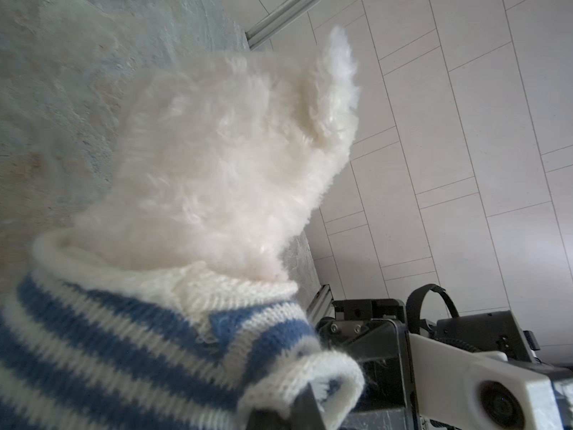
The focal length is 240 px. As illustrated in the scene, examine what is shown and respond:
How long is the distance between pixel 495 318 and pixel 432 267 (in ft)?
1.631

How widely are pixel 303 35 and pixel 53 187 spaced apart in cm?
71.2

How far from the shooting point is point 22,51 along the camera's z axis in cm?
21.3

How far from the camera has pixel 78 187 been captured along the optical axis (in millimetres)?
219

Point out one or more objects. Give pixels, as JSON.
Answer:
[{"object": "collar", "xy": [124, 280]}]

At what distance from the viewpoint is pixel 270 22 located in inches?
27.83

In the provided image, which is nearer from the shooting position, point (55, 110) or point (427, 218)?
point (55, 110)

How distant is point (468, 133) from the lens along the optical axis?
58.9 cm

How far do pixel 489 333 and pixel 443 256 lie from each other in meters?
0.502

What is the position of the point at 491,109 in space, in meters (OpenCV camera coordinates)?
(0.470, -0.225, 0.568)

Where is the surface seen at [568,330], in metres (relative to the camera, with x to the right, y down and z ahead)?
(0.661, 0.253, 0.556)

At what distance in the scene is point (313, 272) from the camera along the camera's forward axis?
2.226ft

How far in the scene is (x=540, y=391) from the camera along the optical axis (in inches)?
4.09

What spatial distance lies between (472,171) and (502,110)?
5.17 inches

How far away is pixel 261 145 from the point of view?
4.31 inches

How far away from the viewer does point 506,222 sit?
0.578 m

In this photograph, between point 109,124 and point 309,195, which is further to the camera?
point 109,124

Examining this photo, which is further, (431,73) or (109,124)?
(431,73)
